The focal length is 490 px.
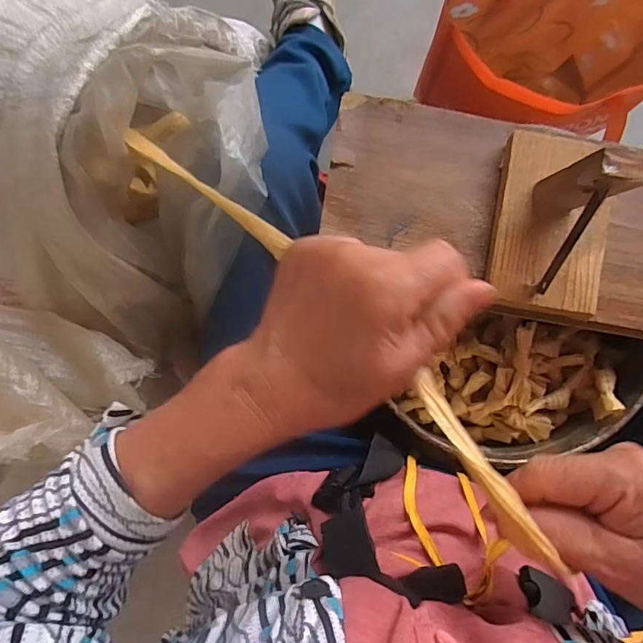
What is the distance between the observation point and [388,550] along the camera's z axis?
12.76 inches

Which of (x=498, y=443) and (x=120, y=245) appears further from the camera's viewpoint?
(x=498, y=443)

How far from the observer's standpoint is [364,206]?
41.9cm

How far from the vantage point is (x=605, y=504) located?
22.2 cm

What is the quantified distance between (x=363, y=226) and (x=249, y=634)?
0.30 meters

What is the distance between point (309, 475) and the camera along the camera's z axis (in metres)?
0.41

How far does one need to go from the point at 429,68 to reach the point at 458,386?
40.2 cm

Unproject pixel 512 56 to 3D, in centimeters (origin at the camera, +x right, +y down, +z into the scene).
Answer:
(28.4, -39.3, 72.5)

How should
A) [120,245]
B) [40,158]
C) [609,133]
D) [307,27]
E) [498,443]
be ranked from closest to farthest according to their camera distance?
1. [40,158]
2. [120,245]
3. [498,443]
4. [609,133]
5. [307,27]

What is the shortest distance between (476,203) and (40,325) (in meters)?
0.41

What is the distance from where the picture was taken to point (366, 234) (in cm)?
41.8

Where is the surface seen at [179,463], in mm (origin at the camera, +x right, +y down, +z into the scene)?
(-63, 64, 226)

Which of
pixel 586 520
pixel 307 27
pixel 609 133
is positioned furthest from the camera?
pixel 307 27

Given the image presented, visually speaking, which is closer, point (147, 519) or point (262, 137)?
point (147, 519)

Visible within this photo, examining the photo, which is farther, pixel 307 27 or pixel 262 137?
pixel 307 27

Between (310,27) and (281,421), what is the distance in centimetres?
63.9

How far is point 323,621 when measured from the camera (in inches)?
8.73

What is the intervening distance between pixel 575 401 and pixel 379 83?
0.58 metres

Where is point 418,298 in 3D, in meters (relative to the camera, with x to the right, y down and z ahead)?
(0.041, -0.010, 0.206)

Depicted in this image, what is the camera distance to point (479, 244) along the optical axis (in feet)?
1.36

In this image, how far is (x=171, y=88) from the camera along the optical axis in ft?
1.62

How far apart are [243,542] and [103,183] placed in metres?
0.30

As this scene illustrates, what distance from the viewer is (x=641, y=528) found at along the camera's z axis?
0.697ft
